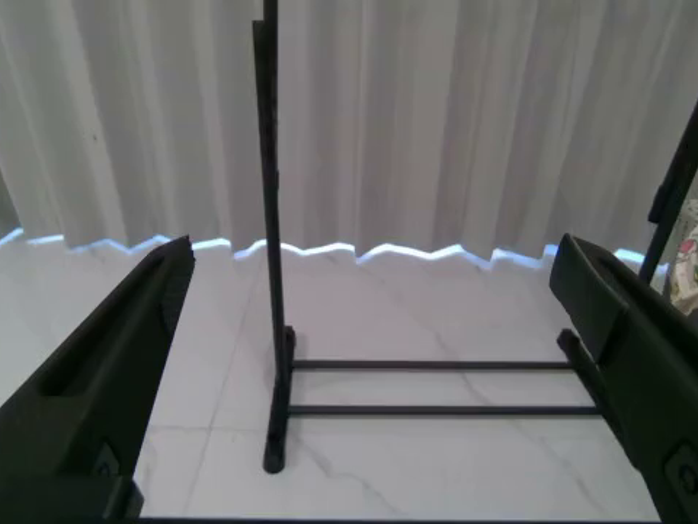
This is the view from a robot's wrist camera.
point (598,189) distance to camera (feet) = 5
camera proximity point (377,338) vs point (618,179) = point (377,338)
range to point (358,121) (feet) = 5
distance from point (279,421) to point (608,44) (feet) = 4
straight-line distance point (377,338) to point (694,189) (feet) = 4
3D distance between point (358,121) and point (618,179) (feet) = 3
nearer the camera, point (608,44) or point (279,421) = point (279,421)
